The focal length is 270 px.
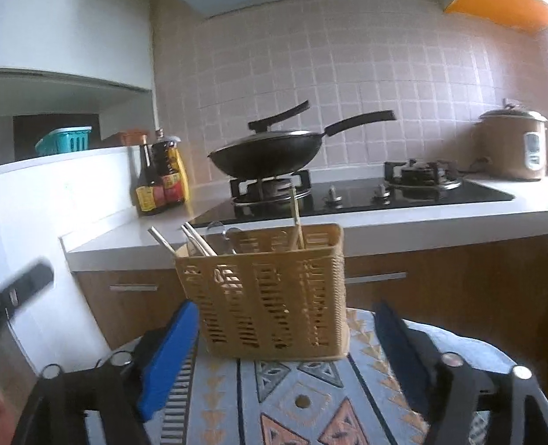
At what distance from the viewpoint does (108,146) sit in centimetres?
85.1

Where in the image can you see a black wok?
(264,154)

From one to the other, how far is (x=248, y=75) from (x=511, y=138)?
3.136 feet

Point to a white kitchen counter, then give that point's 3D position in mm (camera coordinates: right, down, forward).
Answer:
(421, 222), at (229, -2, 377)

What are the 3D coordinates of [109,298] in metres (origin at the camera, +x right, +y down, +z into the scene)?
(-0.407, 0.181, 0.561)

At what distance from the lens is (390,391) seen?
0.215 metres

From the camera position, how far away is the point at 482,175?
2.320 feet

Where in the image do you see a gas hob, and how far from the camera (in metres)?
(355, 200), 0.535 metres

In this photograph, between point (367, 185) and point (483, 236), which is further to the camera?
point (367, 185)

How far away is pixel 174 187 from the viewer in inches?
36.18

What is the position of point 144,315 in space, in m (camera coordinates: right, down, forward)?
(-0.301, 0.209, 0.549)

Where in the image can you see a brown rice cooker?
[514,143]

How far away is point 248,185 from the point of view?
745 millimetres

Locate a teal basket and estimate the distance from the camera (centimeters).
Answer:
[65,138], 65.5 centimeters

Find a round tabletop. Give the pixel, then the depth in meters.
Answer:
(311,434), 0.190 meters

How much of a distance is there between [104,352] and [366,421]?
73.9 centimetres

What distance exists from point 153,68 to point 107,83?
0.294 m

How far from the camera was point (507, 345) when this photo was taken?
1.384ft

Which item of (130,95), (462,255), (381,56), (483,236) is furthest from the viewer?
(130,95)

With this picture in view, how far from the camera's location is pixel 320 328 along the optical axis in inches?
10.71

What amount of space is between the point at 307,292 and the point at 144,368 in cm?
20.6

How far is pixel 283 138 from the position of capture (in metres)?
0.582

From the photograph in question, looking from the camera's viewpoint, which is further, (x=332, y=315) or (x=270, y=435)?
(x=332, y=315)
